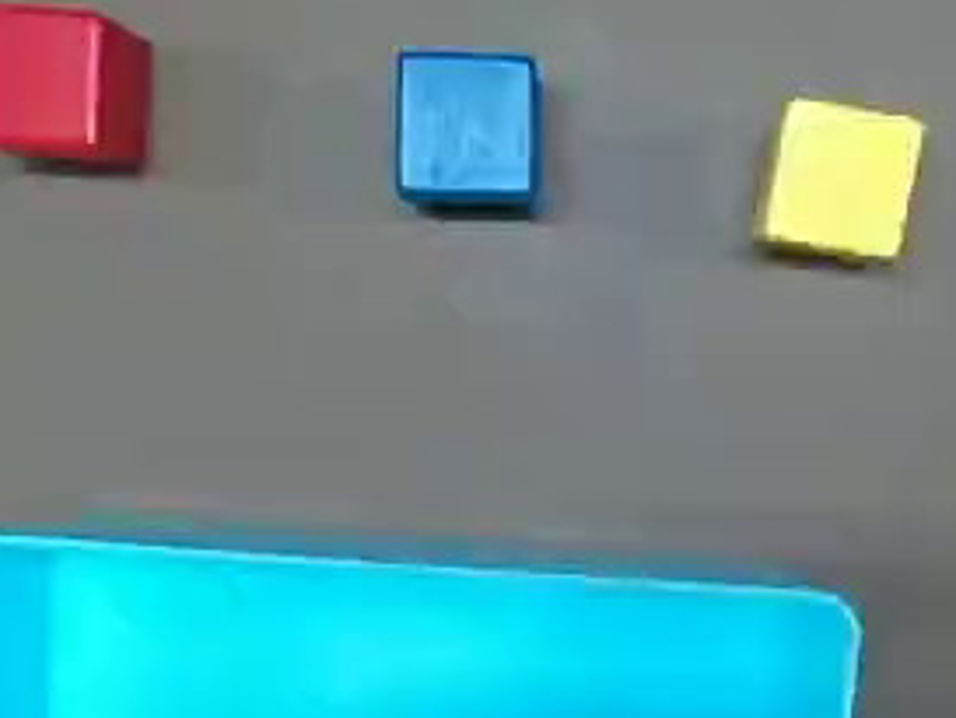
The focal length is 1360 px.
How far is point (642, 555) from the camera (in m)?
0.54
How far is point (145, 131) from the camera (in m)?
0.52
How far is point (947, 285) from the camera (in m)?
0.53
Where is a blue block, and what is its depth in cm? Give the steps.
Location: (463, 99)
Edges: (467, 54), (467, 204)
Size in the image = 204 − 54 = 150 px
Physical size ≈ 5.2 cm
Distance from the camera = focal length × physical size ÷ size in the image = 1360 × 5.2 ÷ 150 = 47.1 cm
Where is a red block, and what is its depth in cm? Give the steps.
Location: (61, 75)
Edges: (52, 158), (64, 8)
Size in the image = √((64 − 52)² + (158 − 8)²) = 150 px
Physical size ≈ 5.2 cm
Distance from the camera = focal length × physical size ÷ size in the image = 1360 × 5.2 ÷ 150 = 47.1 cm
